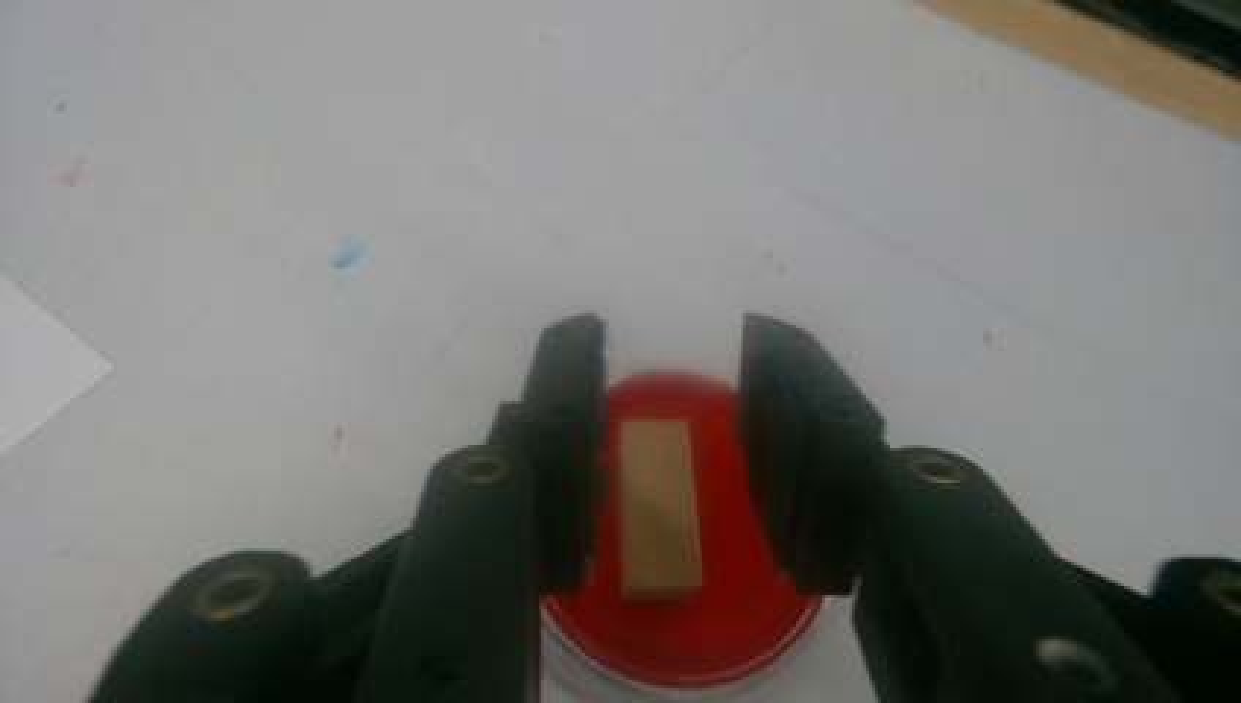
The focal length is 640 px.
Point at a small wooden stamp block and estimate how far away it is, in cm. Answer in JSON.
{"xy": [657, 505], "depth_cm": 12.9}
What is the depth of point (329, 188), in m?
0.211
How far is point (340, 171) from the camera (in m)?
0.215
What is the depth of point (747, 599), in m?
0.144
